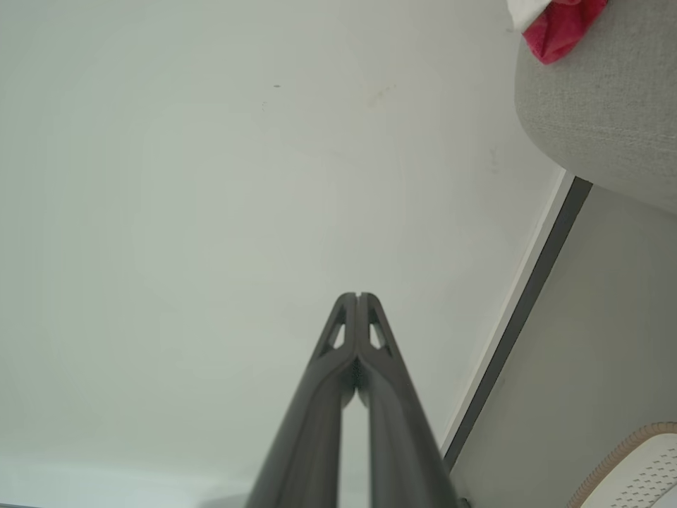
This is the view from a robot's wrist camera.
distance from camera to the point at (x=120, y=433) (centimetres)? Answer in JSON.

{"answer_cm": 87.3}

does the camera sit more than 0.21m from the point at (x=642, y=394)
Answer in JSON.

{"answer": true}

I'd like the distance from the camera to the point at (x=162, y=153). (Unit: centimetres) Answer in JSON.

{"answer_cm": 60.5}

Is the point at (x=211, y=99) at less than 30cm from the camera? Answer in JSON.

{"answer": false}

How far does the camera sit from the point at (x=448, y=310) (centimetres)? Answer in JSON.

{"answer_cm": 73.5}

